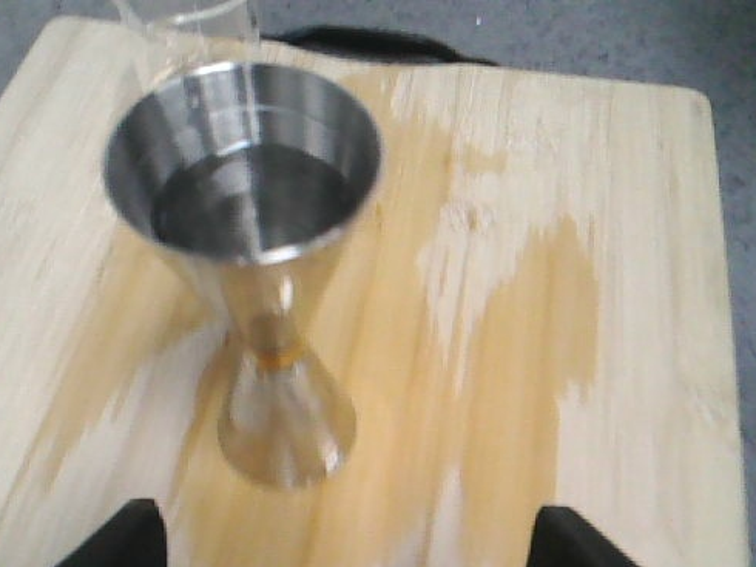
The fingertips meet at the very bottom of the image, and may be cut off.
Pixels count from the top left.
(1) In the gripper's own coordinates, how far up or down is the jigger from its approach axis (cm)?
Solution: Up by 5.2 cm
(2) What is the lateral distance, with direction, from the gripper tips to the jigger (cm)?
Solution: Left by 1.9 cm
(3) Is the jigger beyond where the jaws end up after a 8 cm advance along their pointing direction?
Solution: No
